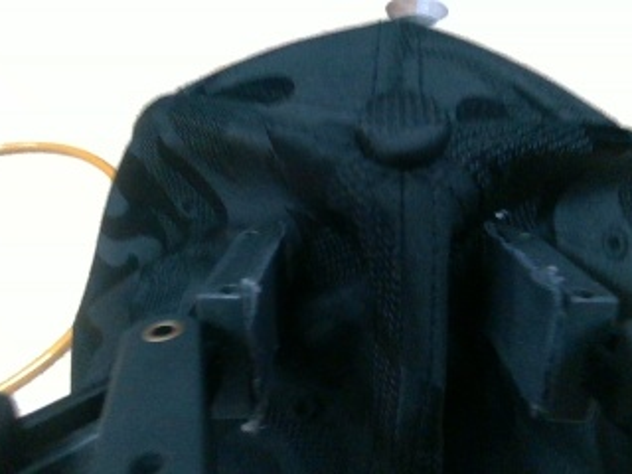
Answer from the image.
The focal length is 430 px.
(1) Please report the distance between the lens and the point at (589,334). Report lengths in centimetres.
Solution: It's about 6.5 centimetres away.
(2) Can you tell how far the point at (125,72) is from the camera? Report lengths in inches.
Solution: 11.9 inches, roughly.
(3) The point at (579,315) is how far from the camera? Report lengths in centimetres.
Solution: Looks like 6.5 centimetres.
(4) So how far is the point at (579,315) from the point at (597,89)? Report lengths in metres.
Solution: 0.269 metres
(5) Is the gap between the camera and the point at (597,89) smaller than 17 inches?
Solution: yes
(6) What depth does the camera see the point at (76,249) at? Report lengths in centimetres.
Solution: It's roughly 21.7 centimetres from the lens.
